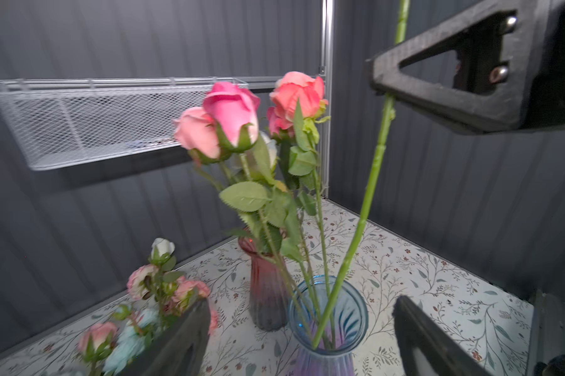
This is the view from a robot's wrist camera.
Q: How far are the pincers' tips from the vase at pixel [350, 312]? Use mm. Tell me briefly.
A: The vase at pixel [350, 312] is 228 millimeters away.
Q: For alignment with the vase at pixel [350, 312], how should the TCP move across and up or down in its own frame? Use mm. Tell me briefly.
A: Shift 68 millimeters right and 180 millimeters down.
